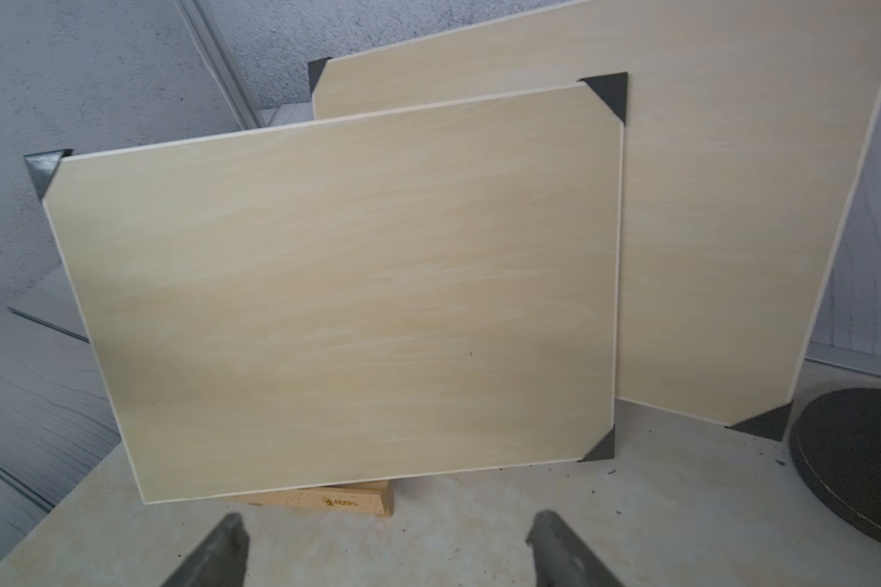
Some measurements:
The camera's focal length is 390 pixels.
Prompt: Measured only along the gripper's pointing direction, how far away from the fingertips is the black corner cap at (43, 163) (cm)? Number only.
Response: 23.3

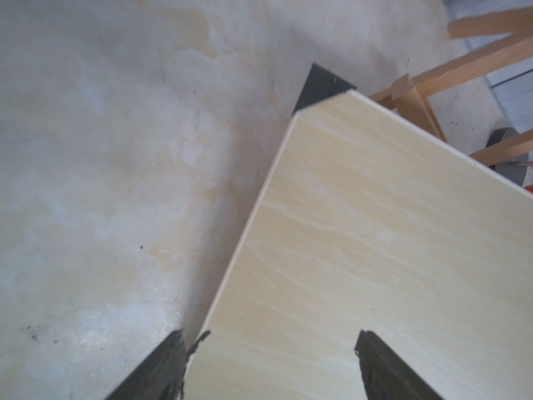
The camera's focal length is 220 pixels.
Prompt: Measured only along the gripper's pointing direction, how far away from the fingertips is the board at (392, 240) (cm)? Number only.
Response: 8.4

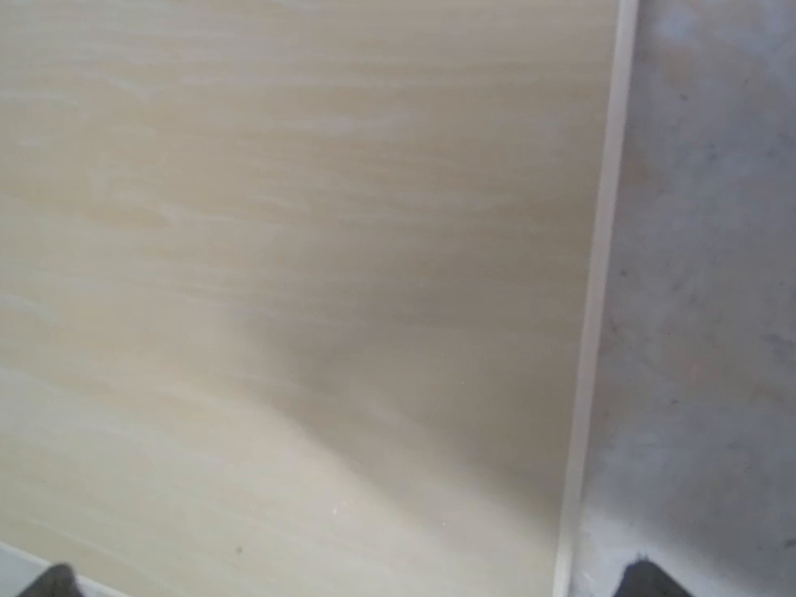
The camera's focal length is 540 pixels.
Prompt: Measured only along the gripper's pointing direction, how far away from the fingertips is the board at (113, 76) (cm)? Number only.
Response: 9.5

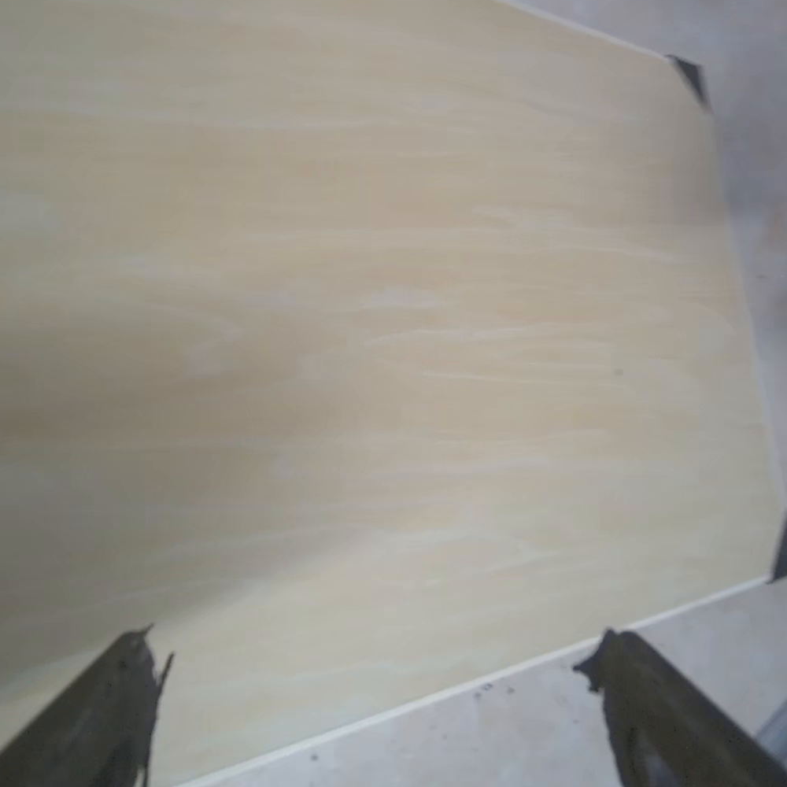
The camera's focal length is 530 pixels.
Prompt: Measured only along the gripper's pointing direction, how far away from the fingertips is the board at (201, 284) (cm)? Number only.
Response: 11.3

